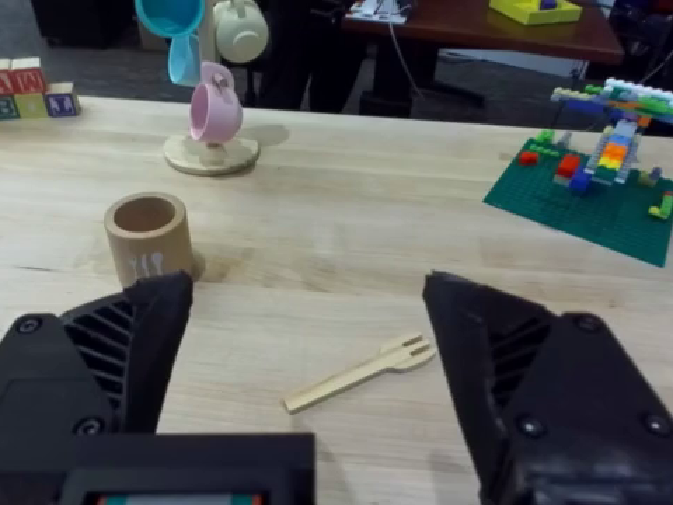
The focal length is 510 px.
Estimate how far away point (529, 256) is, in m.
0.44
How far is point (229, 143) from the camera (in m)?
0.56
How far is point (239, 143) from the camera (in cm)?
55.6
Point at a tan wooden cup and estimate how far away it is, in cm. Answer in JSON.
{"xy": [146, 219], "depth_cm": 39.6}
